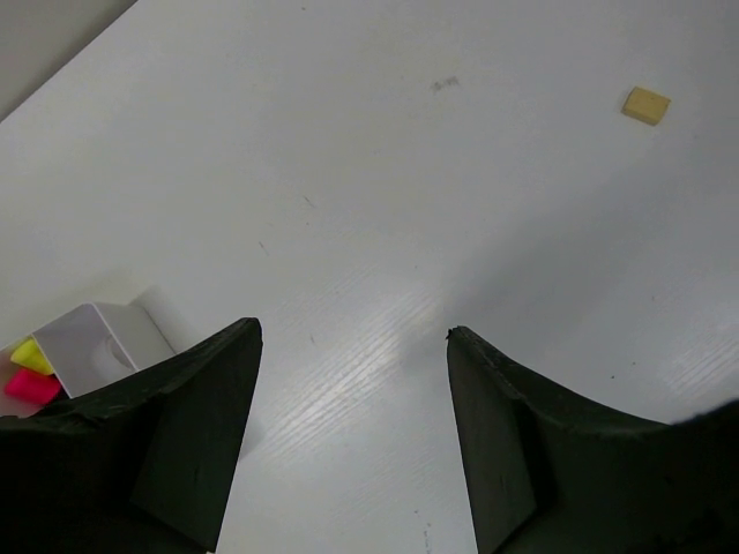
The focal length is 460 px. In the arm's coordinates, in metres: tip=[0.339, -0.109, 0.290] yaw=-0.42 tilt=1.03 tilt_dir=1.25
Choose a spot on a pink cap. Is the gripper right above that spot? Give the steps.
Pink cap: pixel (35, 387)
Spot straight below the gripper: (411, 341)
Error right in the image ≈ -0.316 m
Error up in the image ≈ -0.043 m
Image right, in the arm's axes = (cos(yaw), sin(yaw)) = (cos(-0.42), sin(-0.42)) = (0.913, -0.408)
Image up, in the arm's axes = (-sin(yaw), cos(yaw)) = (0.408, 0.913)
Move = error right · image right + error up · image up = -0.316 · (0.913, -0.408) + (-0.043) · (0.408, 0.913) = (-0.306, 0.090) m
Goal = tip + move = (0.339, -0.109) + (-0.306, 0.090) = (0.033, -0.019) m
Length of the move = √((-0.306)² + 0.090²) = 0.319 m
Lined up (within 0.02 m)? 0.319 ≥ 0.02, so no
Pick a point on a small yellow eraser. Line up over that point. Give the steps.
Small yellow eraser: pixel (644, 104)
Spot straight below the gripper: (411, 341)
Error right in the image ≈ 0.209 m
Error up in the image ≈ 0.209 m
Image right, in the arm's axes = (cos(yaw), sin(yaw)) = (cos(-0.42), sin(-0.42)) = (0.913, -0.408)
Image up, in the arm's axes = (-sin(yaw), cos(yaw)) = (0.408, 0.913)
Move = error right · image right + error up · image up = 0.209 · (0.913, -0.408) + 0.209 · (0.408, 0.913) = (0.276, 0.106) m
Goal = tip + move = (0.339, -0.109) + (0.276, 0.106) = (0.615, -0.003) m
Length of the move = √(0.276² + 0.106²) = 0.296 m
Lined up before the move (within 0.02 m)? 0.296 ≥ 0.02, so no
